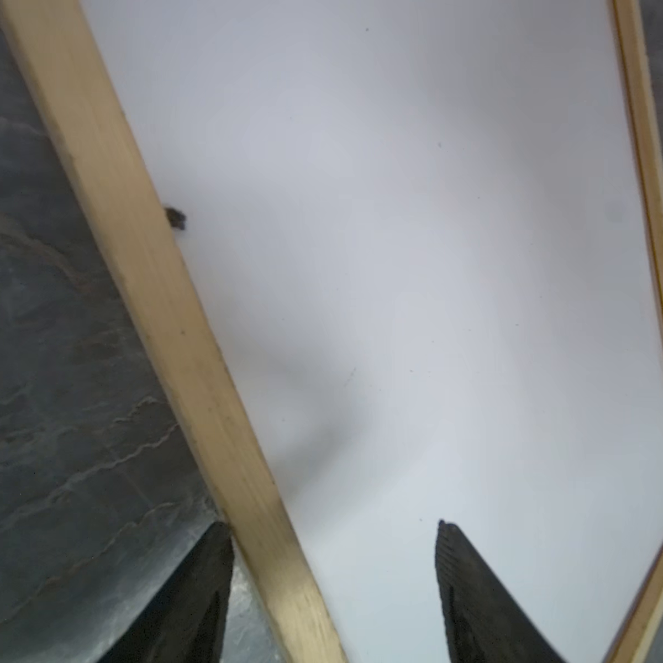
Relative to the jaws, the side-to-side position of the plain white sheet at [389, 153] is 2.2 centimeters right.
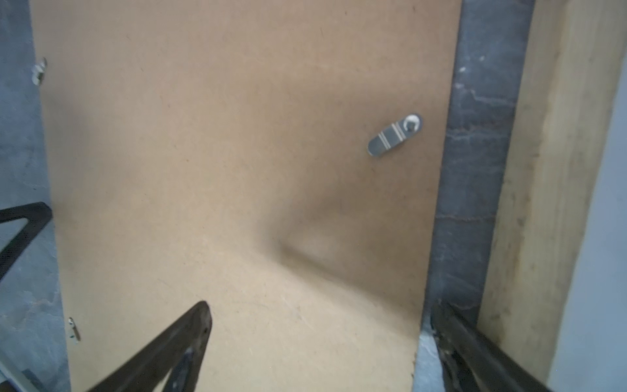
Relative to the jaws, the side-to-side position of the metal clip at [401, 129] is 3.5 centimeters right.
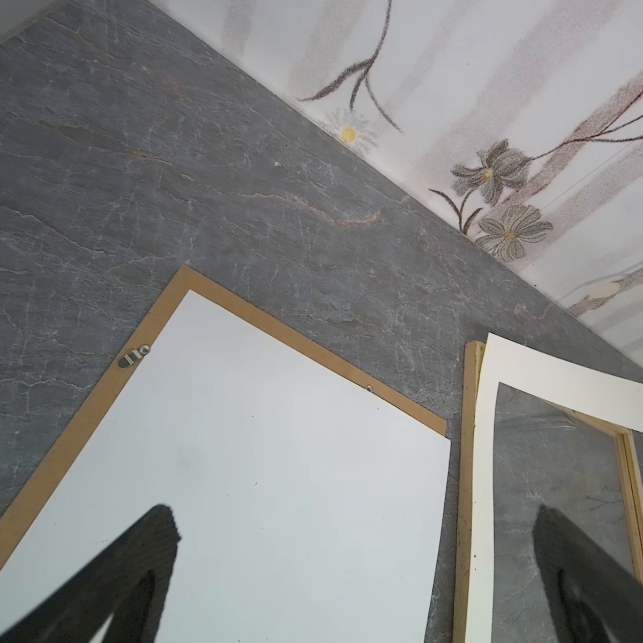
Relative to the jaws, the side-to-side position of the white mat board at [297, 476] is 4.6 centimeters left.
